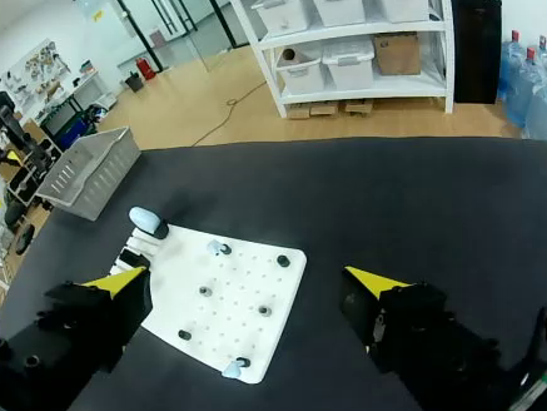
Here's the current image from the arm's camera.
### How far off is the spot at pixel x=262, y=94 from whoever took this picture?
211.2 centimetres

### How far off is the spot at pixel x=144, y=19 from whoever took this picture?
303.1 centimetres

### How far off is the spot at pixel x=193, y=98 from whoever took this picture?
257.2 centimetres

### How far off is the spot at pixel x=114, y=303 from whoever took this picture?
7.2 centimetres

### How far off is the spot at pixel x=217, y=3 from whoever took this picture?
267.7 centimetres

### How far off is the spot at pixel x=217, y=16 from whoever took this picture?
285.3 centimetres

